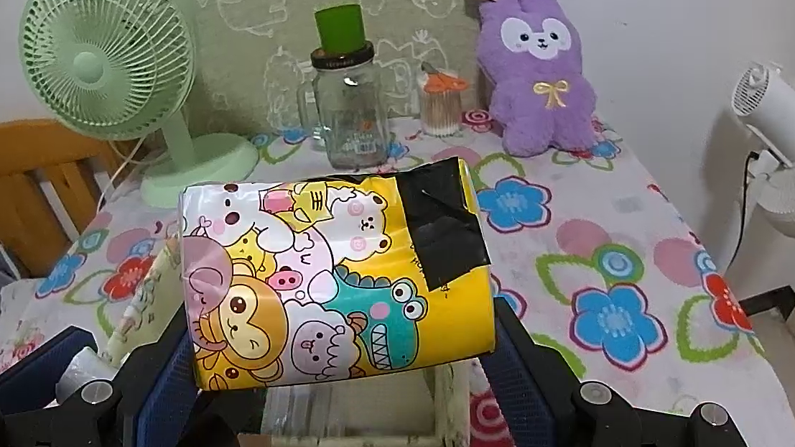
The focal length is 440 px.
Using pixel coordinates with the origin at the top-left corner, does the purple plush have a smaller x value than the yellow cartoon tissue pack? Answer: no
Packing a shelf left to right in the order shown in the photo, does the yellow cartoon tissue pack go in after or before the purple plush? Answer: before
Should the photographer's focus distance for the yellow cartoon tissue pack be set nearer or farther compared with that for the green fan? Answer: nearer
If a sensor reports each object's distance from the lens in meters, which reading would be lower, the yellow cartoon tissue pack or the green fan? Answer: the yellow cartoon tissue pack
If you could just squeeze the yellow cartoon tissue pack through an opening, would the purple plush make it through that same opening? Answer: no
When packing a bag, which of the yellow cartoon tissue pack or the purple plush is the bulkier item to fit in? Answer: the purple plush
